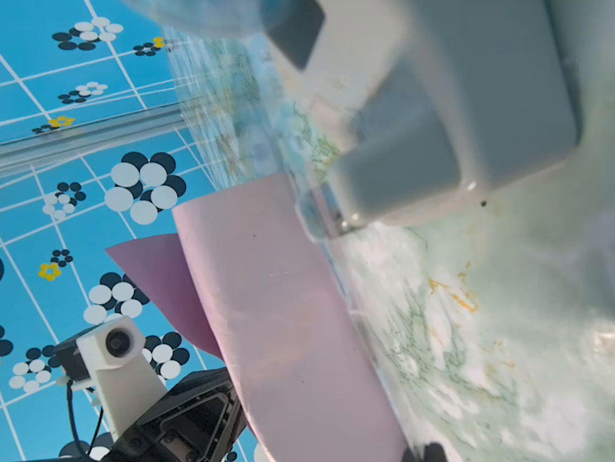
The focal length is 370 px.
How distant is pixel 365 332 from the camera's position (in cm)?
25.0

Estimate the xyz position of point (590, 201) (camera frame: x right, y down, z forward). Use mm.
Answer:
(54, -6, 61)

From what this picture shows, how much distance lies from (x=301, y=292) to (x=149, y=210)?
2.444 ft

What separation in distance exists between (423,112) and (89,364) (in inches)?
13.81

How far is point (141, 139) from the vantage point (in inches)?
36.77

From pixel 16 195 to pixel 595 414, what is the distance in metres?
1.00

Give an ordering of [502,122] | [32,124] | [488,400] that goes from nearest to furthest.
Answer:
[502,122] < [488,400] < [32,124]

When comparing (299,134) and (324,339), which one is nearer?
(299,134)

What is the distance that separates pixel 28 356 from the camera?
0.86 meters

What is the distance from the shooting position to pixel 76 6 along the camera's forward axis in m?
0.59

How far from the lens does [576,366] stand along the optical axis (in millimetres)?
79

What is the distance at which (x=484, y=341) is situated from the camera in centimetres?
11.5

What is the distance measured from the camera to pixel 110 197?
91.3 centimetres

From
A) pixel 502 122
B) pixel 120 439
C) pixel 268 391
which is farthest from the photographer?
pixel 120 439

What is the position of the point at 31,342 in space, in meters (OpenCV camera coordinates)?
(-0.484, 0.199, 0.862)

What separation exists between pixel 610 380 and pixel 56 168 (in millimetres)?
995

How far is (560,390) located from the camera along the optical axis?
0.09 m

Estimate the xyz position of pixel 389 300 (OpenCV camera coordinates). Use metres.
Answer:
(0.042, 0.033, 0.185)

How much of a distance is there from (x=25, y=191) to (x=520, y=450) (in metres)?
0.97

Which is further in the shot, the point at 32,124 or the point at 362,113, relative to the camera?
the point at 32,124

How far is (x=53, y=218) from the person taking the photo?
35.11 inches

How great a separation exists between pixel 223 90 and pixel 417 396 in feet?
0.95

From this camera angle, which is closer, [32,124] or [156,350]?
[32,124]
